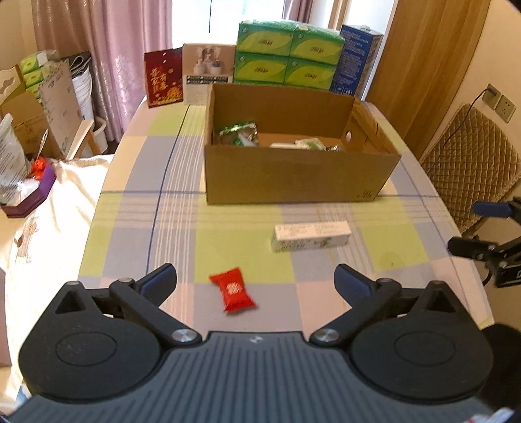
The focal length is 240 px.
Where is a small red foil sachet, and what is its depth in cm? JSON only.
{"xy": [235, 290], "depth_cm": 30.1}
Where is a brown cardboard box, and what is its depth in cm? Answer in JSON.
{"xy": [293, 177], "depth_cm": 37.7}
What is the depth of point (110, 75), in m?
1.18
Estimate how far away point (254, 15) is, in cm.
124.8
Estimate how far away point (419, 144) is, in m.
0.97
